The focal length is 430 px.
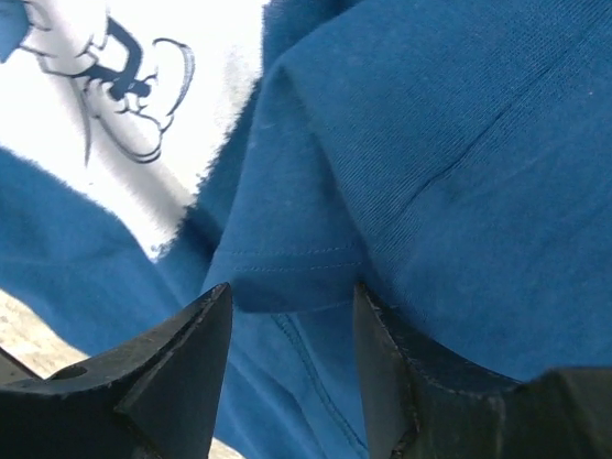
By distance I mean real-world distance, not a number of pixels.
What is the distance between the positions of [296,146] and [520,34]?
0.207 feet

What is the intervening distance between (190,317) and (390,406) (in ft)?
0.179

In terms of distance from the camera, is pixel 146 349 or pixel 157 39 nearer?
pixel 146 349

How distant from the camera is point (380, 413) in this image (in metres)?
0.091

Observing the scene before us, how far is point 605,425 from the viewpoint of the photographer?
3.1 centimetres

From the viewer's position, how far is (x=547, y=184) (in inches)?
4.70

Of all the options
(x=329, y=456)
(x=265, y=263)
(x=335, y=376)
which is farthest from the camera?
(x=329, y=456)

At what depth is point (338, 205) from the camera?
0.442ft

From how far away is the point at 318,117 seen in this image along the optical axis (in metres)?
0.115

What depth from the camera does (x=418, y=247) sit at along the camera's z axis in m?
0.121

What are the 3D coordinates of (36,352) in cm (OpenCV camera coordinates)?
(-16.8, 7.7, 26.5)

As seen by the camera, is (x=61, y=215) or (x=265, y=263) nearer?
(x=265, y=263)

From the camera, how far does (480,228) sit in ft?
0.403

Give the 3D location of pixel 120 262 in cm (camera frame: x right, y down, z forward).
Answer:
(-8.2, 1.5, 19.1)

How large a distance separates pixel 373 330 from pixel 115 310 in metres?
0.159

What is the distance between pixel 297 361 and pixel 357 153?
0.102 meters

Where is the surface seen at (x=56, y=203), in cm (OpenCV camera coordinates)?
(-10.4, -1.1, 17.9)

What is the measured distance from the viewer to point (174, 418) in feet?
0.279

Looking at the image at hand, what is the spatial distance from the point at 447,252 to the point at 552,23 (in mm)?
61

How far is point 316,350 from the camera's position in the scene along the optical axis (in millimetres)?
168

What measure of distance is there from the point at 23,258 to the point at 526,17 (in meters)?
0.212

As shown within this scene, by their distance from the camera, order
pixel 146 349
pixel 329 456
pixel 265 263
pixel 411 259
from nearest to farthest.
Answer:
pixel 146 349 < pixel 411 259 < pixel 265 263 < pixel 329 456

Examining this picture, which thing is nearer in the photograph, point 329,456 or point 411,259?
point 411,259
